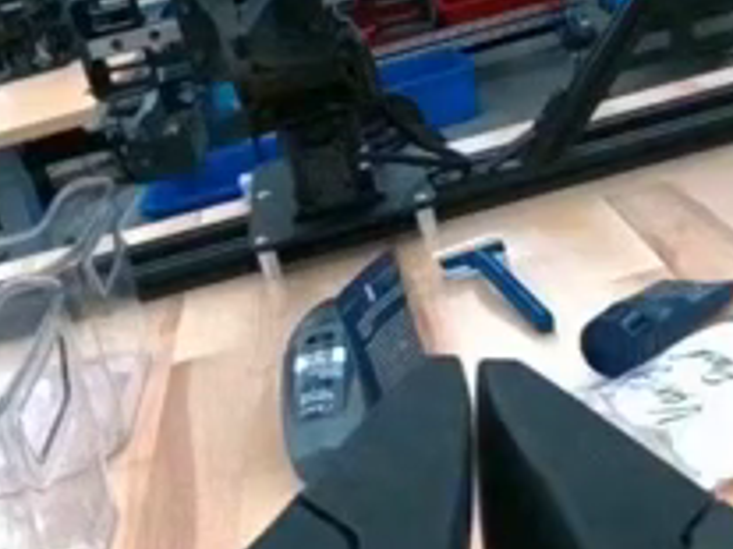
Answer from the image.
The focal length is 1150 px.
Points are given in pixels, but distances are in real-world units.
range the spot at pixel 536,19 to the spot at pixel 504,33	5 inches
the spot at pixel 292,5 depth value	23 inches
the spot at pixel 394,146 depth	31 inches
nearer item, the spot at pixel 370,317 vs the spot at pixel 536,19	The spot at pixel 370,317
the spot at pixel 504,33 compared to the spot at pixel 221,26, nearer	The spot at pixel 221,26
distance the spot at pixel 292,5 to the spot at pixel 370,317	6 inches
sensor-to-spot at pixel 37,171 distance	97 inches
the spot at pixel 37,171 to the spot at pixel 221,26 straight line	79 inches
